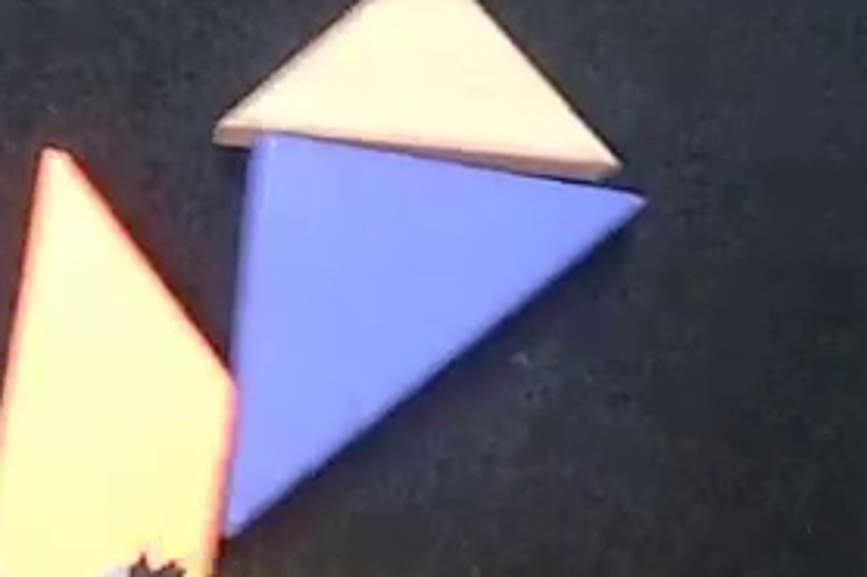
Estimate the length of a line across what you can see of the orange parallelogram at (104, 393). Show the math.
Real size ≈ 2.6 cm
Endpoints: (0, 377), (231, 413)
Size in the image = √((231 - 0)² + (413 - 377)²) = 234 px
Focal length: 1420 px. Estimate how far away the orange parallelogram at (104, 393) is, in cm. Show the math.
Distance = focal length × real size / size in the image = 1420 × 2.6 / 234 = 15.8 cm
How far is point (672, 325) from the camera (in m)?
0.178
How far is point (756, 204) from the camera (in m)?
0.182
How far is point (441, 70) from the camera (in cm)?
17.1
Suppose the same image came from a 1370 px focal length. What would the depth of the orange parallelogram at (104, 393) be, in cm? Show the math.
Distance = focal length × real size / size in the image = 1370 × 2.6 / 234 = 15.2 cm
